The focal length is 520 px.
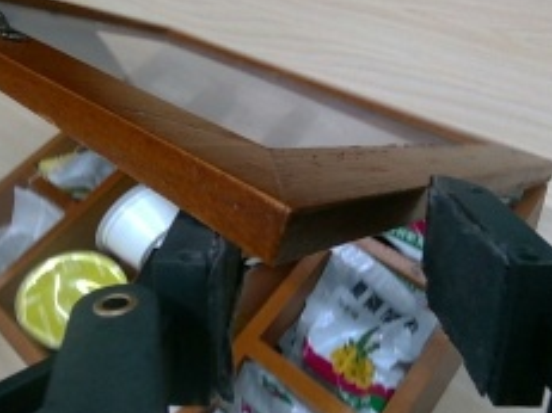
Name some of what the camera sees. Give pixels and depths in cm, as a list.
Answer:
- white cup (137, 223): 27.1 cm

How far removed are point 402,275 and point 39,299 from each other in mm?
176

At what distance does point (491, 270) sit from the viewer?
74 millimetres

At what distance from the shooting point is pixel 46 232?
0.899 ft

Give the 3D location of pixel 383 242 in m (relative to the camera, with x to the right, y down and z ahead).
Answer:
(0.047, 0.015, 0.226)

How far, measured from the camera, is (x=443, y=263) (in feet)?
0.29

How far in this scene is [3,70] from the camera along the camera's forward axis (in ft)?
0.42

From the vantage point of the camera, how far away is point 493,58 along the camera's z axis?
347 mm

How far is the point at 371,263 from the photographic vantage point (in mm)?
219

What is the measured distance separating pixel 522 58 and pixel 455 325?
313 millimetres

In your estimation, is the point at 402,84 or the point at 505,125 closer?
the point at 505,125

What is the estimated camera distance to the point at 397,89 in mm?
351

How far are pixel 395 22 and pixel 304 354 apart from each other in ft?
0.93

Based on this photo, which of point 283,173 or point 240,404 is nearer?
point 283,173

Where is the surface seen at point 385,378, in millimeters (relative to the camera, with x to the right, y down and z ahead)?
(42, 65, 200)

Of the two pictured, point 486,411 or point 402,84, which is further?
point 402,84

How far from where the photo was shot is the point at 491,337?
7.5 centimetres

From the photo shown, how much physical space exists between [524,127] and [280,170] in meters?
0.27
